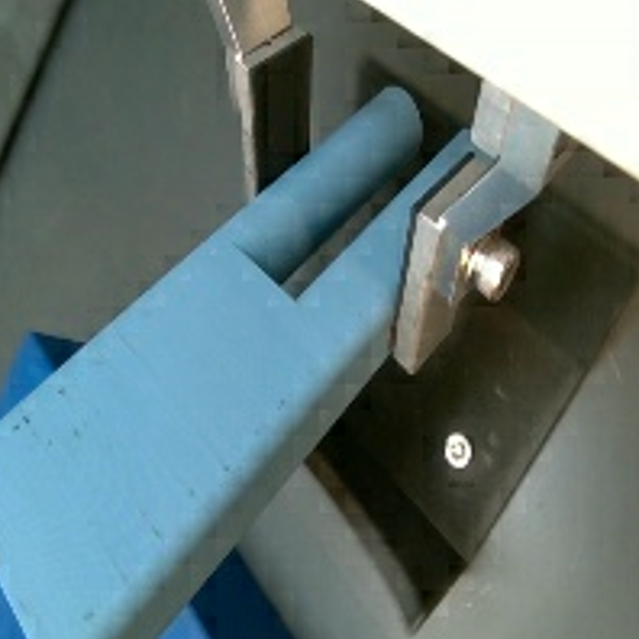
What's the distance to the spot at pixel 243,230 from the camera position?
5.8 in
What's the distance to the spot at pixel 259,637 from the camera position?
8.3 in
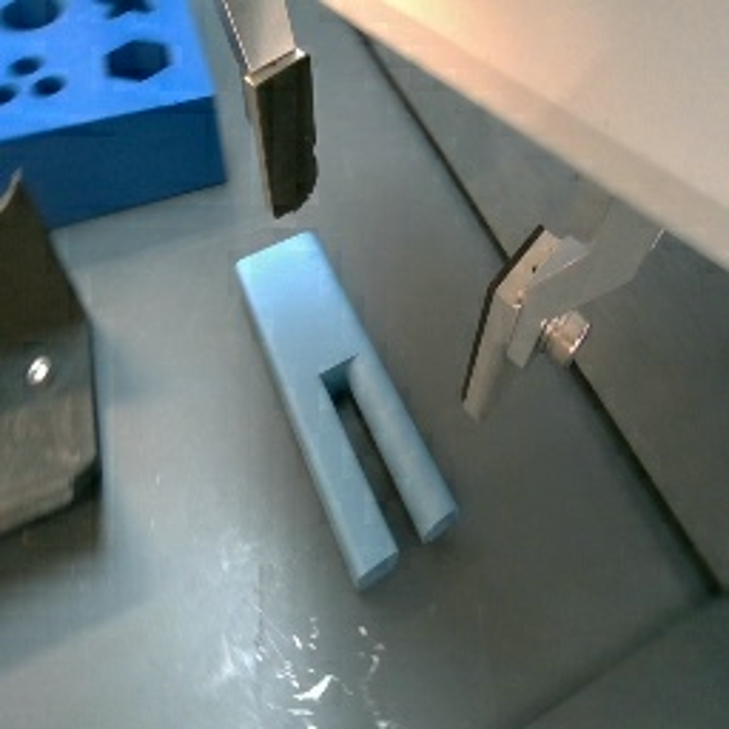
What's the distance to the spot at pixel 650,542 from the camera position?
8.3 in
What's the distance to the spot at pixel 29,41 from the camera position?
11.6 in
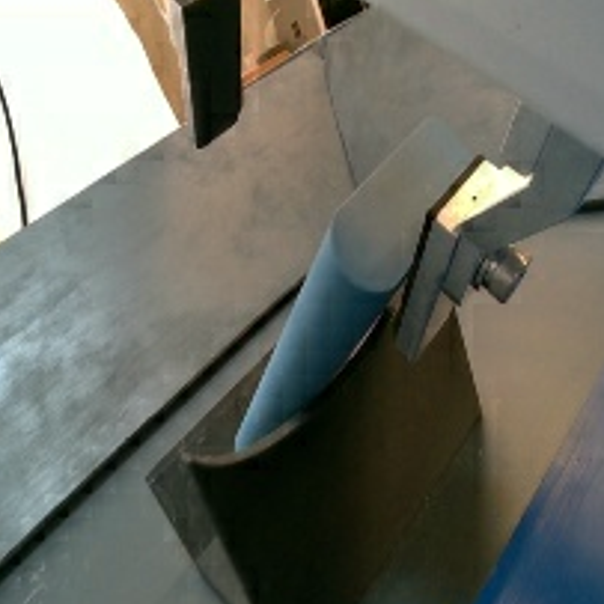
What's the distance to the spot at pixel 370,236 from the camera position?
4.7 in
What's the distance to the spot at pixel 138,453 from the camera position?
13.3 in
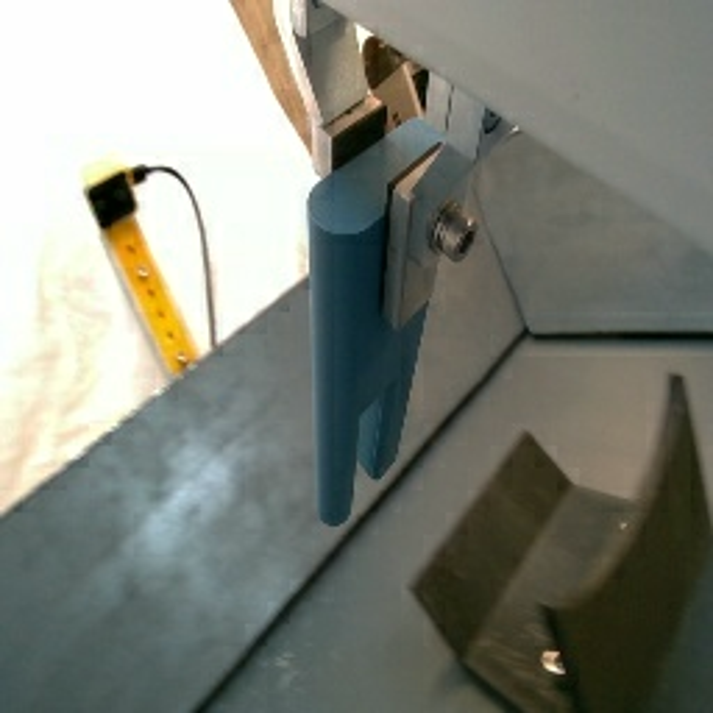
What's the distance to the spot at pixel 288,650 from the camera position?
12.6 in
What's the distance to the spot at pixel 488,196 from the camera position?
22.4 in
